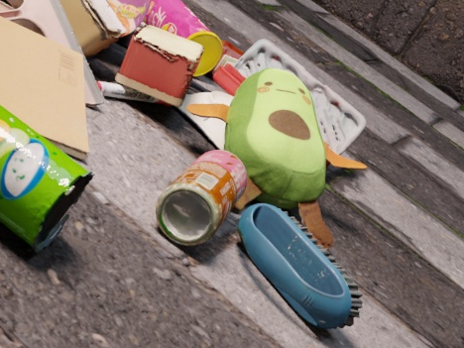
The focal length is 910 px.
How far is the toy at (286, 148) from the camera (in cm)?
103.1
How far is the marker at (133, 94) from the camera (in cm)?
106.4
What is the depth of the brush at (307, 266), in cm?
82.1
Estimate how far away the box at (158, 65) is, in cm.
110.5
